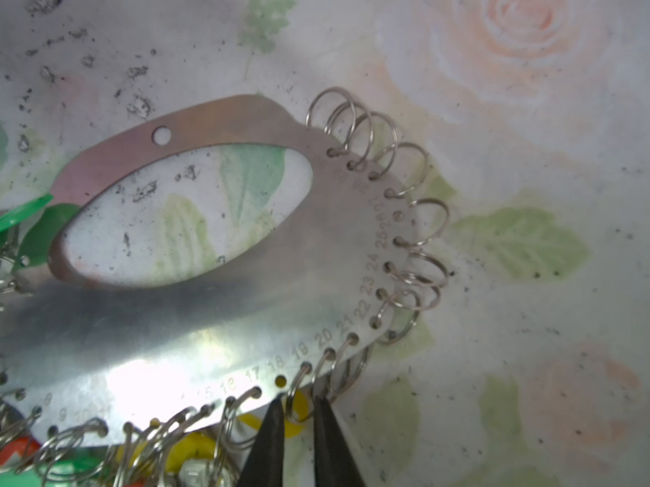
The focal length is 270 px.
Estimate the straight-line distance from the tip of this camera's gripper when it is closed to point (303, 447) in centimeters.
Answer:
2.6

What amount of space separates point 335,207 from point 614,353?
0.397 feet

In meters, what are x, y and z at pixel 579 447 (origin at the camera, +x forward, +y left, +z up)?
(0.112, -0.097, -0.073)

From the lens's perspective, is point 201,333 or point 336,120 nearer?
point 201,333

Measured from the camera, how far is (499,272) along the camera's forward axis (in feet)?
0.388

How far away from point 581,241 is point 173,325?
16.6 cm

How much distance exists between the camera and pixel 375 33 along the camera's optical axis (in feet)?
0.421

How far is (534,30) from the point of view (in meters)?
0.132

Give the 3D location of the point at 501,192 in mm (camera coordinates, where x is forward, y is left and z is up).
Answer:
(122, -72, 19)

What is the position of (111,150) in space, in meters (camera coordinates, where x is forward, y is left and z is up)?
(0.115, 0.095, 0.039)

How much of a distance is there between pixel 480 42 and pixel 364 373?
14.1cm

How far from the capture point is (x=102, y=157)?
11.4 centimetres

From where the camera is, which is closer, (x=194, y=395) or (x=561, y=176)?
(x=194, y=395)

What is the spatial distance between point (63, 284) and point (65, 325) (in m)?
0.016

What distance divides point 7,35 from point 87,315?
0.132 meters

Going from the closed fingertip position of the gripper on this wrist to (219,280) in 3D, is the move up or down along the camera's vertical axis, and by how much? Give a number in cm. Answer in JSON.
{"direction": "up", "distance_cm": 4.1}

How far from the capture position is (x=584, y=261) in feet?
0.396

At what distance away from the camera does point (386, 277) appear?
110 millimetres

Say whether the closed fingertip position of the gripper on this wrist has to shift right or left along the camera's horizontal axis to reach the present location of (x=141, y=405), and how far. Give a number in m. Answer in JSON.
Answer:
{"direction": "left", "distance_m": 0.059}

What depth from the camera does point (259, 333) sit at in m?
0.102

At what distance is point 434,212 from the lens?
12.0cm

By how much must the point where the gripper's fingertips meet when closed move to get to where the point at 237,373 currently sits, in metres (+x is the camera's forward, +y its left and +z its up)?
(0.008, 0.023, 0.009)

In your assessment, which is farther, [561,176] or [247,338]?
[561,176]

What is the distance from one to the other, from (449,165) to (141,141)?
134 millimetres

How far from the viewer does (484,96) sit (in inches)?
5.01
